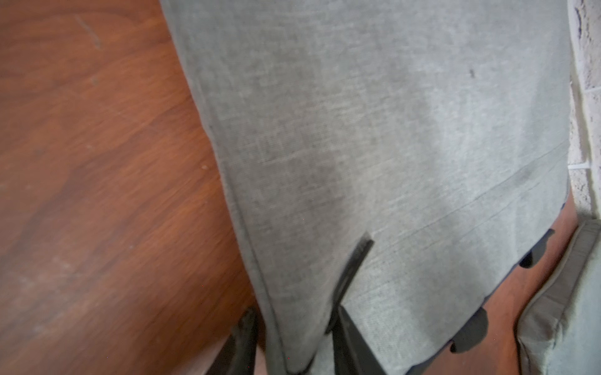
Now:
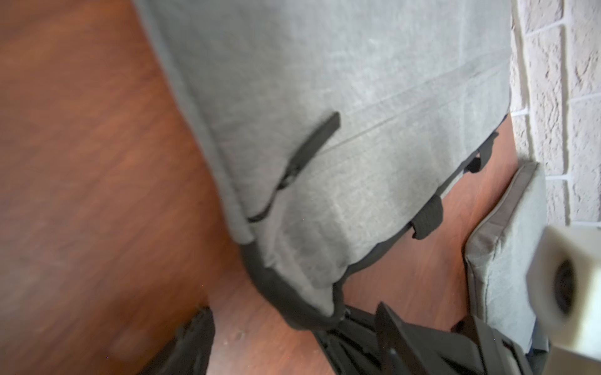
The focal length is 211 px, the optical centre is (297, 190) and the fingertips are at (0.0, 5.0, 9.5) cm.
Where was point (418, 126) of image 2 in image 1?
[466, 241]
